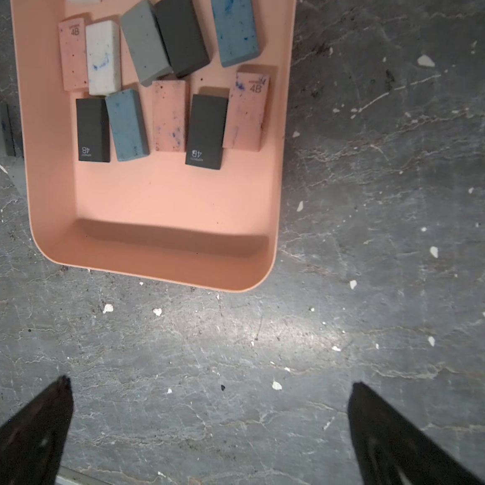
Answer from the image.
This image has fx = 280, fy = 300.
<question>Any idea how wide the dark eraser at (210,107) is?</question>
<answer>2.5 centimeters.</answer>
<question>farther from camera: the blue eraser at (232,3) or the salmon-pink storage box?
A) the blue eraser
B) the salmon-pink storage box</question>
<answer>B</answer>
<question>Report the point-to-point distance between the dark eraser at (210,107) and the blue eraser at (232,3).
A) 3.9 centimeters
B) 5.9 centimeters</question>
<answer>B</answer>
<question>camera to the dark eraser at (210,107) distance pls
A) 91.3 centimeters
B) 41.8 centimeters
C) 19.2 centimeters</question>
<answer>C</answer>
